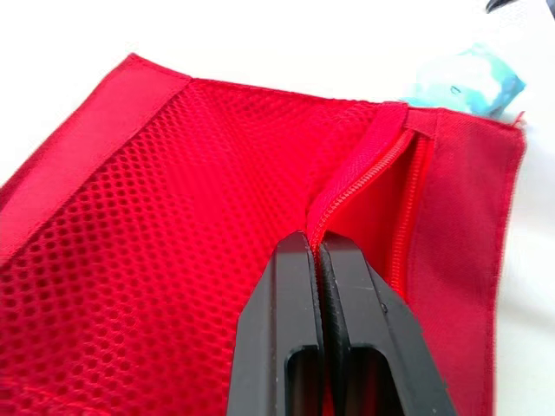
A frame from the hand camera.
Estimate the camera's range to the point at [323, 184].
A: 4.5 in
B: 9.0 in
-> A
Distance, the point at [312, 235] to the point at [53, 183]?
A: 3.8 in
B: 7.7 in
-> A
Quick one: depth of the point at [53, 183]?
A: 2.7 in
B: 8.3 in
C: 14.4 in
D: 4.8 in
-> D
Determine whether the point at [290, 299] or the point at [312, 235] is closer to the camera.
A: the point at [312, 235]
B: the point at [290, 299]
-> B
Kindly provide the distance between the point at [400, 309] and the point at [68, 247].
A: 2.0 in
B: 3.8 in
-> B
